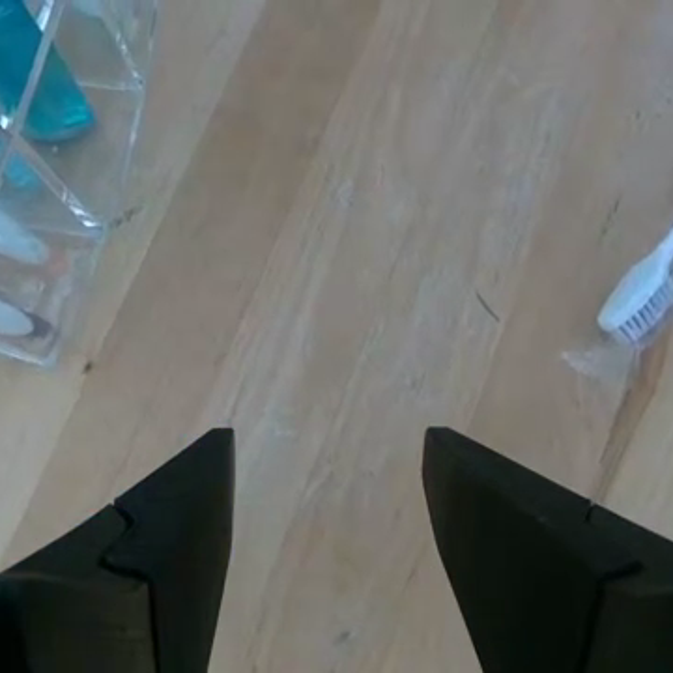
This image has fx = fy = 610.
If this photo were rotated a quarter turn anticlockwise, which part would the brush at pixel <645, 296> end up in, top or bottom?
Top

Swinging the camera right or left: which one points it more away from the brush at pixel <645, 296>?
Left

